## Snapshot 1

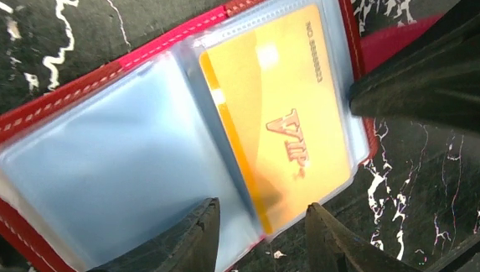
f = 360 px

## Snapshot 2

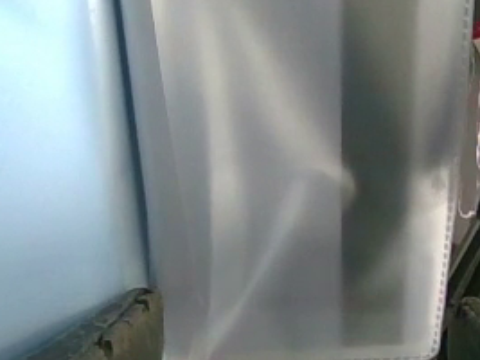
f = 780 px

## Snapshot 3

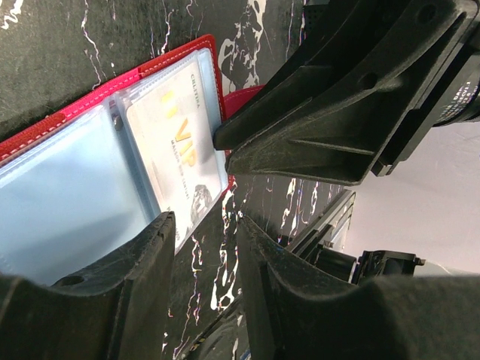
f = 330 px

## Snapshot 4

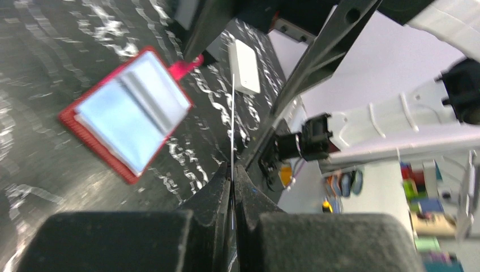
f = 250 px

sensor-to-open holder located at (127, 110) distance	282 mm
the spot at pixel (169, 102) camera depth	337 mm
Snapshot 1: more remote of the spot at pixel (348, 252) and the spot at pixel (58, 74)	The spot at pixel (58, 74)
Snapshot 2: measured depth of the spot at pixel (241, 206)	138 mm
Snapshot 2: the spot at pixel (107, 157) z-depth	131 mm
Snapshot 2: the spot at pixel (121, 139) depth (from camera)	133 mm
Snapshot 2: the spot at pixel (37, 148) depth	118 mm
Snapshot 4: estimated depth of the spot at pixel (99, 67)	273 mm
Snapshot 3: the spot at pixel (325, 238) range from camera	570 mm
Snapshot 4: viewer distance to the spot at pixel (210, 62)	428 mm
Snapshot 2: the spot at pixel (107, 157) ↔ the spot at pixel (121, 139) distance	4 mm
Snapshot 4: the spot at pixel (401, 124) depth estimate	420 mm
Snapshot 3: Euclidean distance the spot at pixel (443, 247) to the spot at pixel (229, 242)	605 mm
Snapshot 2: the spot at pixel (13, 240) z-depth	115 mm
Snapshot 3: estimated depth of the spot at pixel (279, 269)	86 mm
